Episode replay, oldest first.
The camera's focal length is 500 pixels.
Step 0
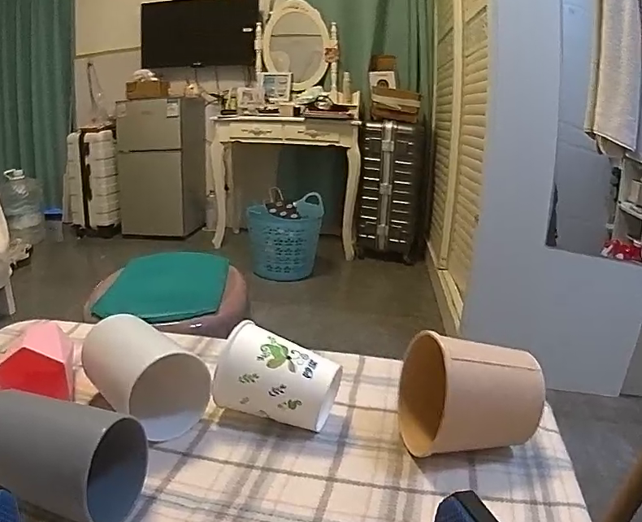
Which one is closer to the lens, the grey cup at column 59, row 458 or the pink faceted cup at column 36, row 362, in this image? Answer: grey cup
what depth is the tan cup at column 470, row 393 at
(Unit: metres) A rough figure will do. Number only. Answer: 0.3
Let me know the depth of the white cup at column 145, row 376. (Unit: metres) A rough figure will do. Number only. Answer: 0.3
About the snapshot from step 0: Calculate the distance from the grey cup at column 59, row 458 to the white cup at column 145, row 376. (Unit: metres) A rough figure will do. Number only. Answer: 0.1
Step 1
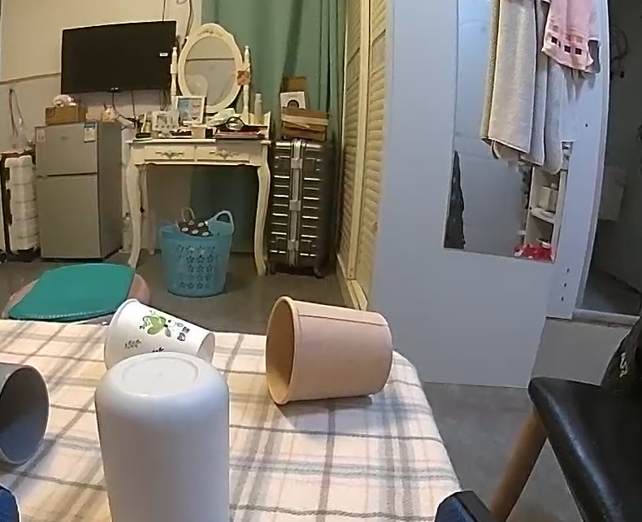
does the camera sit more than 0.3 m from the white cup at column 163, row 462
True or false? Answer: False.
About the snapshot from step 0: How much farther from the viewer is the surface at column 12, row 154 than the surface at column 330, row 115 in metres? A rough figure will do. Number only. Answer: 0.7
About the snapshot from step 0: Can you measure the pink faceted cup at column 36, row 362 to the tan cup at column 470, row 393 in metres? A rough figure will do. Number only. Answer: 0.3
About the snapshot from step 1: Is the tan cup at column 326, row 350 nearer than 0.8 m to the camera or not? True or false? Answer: True.
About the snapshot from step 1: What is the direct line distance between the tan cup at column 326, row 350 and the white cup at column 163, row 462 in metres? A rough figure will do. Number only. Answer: 0.2
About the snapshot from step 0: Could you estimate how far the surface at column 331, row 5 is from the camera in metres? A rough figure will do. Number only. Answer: 2.6
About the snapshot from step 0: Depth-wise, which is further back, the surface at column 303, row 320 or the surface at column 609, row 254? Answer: surface at column 303, row 320
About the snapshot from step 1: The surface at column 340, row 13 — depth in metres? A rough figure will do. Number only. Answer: 2.7
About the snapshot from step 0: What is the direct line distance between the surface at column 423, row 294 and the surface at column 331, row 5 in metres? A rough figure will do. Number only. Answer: 1.7
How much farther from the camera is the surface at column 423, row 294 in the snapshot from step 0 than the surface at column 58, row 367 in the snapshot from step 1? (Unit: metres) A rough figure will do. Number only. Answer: 1.7
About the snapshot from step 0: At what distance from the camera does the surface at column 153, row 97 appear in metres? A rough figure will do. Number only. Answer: 2.6
